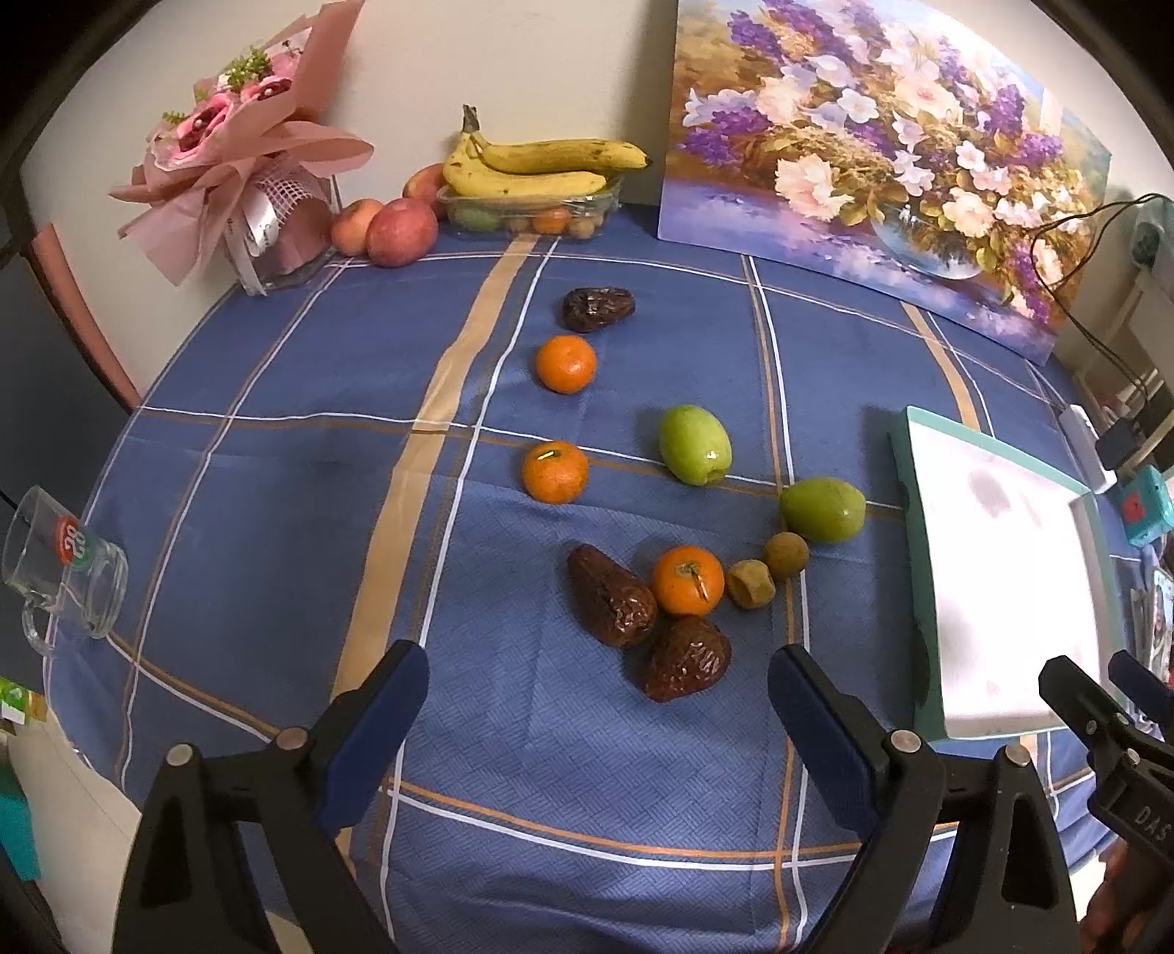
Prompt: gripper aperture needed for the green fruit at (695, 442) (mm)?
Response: ~38 mm

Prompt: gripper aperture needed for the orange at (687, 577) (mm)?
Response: ~35 mm

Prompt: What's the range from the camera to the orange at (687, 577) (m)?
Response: ~0.202 m

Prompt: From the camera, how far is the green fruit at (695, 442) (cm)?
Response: ~23.5 cm

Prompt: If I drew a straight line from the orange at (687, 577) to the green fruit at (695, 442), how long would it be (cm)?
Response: ~7.6 cm

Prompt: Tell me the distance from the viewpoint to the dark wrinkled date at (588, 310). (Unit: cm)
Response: ~29.9 cm

